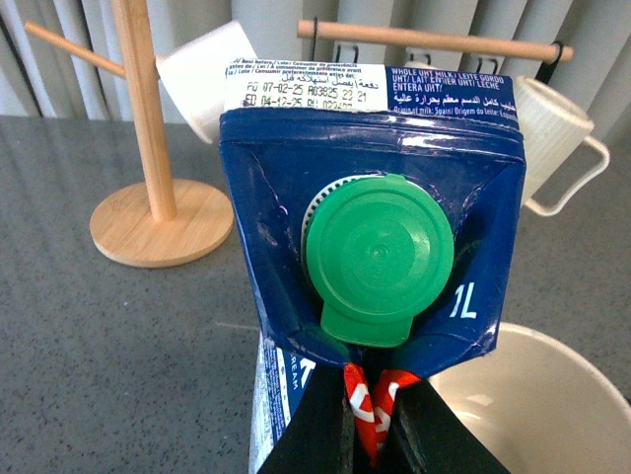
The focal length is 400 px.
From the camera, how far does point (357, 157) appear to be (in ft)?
0.27

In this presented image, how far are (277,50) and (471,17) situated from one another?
0.24 metres

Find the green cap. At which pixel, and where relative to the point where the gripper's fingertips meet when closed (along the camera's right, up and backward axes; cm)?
(380, 257), offset (0.4, 1.9, 2.6)

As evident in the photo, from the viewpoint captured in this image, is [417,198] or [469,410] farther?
[469,410]

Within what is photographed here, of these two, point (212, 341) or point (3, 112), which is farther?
point (3, 112)

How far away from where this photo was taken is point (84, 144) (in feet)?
1.58

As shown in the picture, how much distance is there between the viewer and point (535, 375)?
0.21 meters

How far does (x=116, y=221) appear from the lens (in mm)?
353

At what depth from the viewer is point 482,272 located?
78mm

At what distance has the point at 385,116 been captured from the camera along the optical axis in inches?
3.39

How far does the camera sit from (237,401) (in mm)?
248

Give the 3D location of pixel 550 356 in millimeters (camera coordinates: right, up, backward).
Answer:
(121, -59, -201)

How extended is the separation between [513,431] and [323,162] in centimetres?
22.6

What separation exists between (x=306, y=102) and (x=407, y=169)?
2.7 centimetres

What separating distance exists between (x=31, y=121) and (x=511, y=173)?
61.2 cm

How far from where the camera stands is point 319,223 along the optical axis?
0.08 metres

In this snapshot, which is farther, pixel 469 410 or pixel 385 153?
pixel 469 410

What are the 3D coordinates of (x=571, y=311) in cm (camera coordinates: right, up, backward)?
(22.6, -6.0, -34.5)
